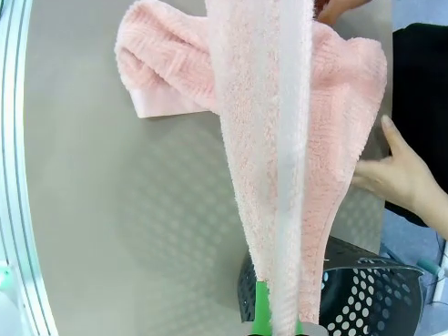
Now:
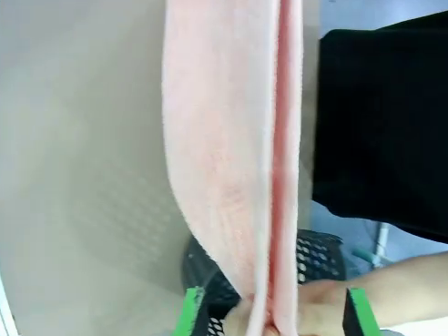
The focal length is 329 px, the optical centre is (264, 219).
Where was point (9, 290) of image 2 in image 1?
[49, 294]
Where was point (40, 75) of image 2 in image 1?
[84, 69]
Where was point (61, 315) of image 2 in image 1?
[103, 323]
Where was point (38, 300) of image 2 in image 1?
[80, 307]
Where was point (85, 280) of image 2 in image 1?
[131, 290]
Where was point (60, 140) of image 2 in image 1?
[107, 140]
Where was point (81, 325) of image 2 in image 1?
[124, 335]
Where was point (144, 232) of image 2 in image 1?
[198, 243]
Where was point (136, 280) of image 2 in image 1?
[186, 293]
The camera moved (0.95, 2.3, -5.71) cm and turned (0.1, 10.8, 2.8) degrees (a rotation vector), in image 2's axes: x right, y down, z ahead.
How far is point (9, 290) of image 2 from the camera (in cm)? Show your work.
Match in image 1: (49, 294)
Lens distortion: too large to triangulate
Estimated depth: about 44.2 cm
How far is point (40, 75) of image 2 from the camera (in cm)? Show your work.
Match in image 1: (84, 69)
Lens distortion: too large to triangulate
Estimated depth: about 39.0 cm
